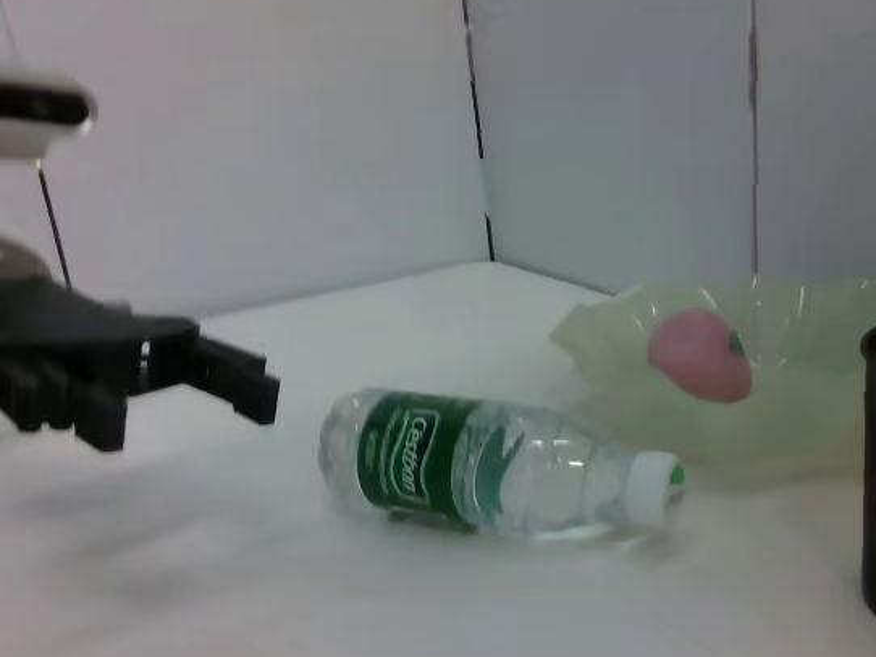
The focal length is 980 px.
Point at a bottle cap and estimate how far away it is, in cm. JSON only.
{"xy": [655, 486], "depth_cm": 41.6}
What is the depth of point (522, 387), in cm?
65.7
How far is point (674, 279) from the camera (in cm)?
77.4
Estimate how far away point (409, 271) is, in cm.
99.4
